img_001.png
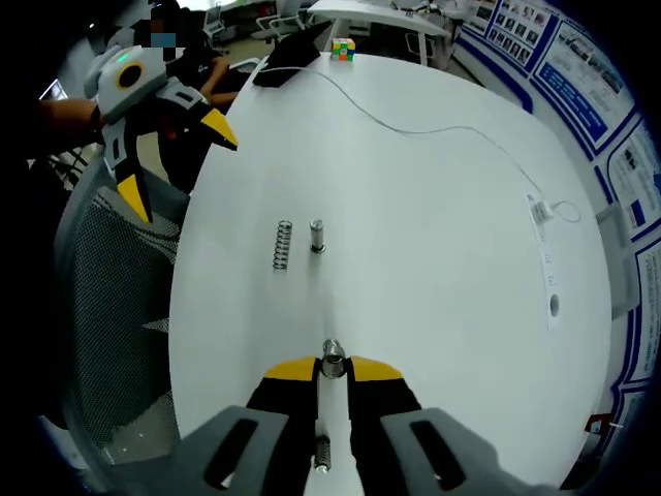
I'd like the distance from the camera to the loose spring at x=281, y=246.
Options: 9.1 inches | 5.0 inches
9.1 inches
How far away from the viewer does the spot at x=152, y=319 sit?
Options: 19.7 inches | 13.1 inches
13.1 inches
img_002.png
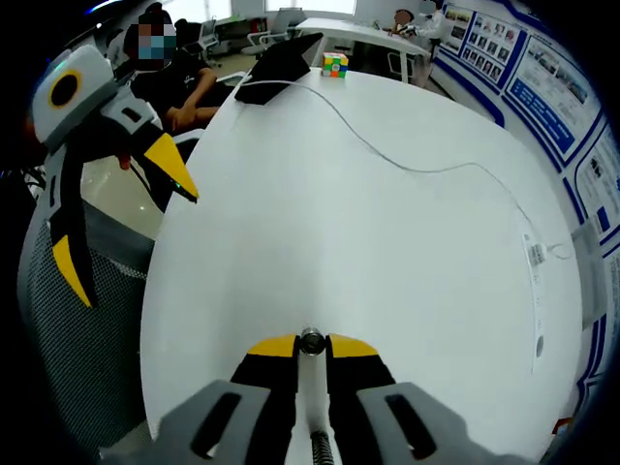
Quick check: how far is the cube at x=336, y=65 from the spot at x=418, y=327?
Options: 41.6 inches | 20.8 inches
20.8 inches
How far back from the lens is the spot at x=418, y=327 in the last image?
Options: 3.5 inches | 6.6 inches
6.6 inches
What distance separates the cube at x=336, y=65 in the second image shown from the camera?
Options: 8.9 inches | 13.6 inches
13.6 inches
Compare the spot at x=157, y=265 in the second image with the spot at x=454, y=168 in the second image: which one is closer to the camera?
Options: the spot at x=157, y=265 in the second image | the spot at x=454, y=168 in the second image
the spot at x=157, y=265 in the second image
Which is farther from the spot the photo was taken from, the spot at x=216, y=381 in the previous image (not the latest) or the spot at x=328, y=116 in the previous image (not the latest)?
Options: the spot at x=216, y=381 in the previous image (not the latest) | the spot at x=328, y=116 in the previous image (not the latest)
the spot at x=328, y=116 in the previous image (not the latest)
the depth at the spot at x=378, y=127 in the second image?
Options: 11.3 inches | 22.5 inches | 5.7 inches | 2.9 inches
11.3 inches
